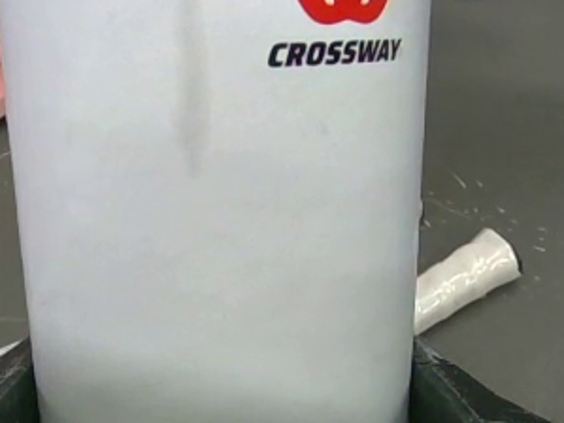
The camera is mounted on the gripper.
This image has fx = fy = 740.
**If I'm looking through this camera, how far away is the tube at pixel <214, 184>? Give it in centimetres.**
8.7cm

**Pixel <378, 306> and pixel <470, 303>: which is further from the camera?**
pixel <470, 303>

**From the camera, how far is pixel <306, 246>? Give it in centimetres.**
9.2cm

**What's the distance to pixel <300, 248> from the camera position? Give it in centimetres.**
9.2cm

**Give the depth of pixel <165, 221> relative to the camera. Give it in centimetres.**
8.8cm

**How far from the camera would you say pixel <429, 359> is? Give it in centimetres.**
12.8cm

